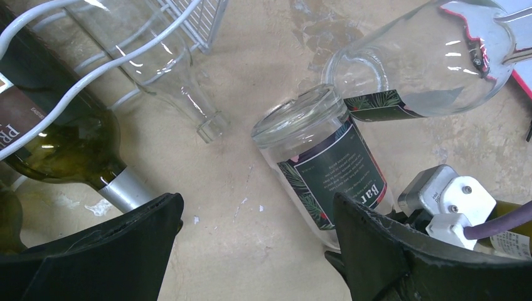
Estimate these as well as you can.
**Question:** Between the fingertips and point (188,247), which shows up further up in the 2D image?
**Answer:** The fingertips.

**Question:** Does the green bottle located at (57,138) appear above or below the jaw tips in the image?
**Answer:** Above.

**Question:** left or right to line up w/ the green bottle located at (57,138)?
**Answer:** Left.

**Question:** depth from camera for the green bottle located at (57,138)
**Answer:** About 182mm.

